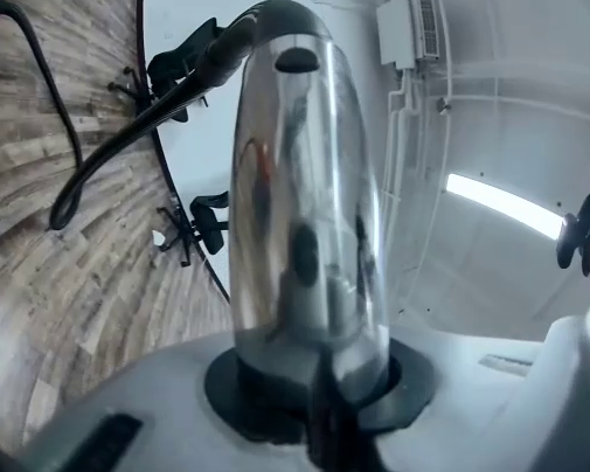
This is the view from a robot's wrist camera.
Would pixel x=460, y=164 be farther from the viewpoint than pixel x=463, y=230? Reply YES or NO.
Answer: NO.
Depth to pixel x=413, y=259, please.
Answer: About 300 cm.
Between pixel x=361, y=68 and pixel x=390, y=101, which is at greater depth?
Answer: Pixel x=390, y=101.
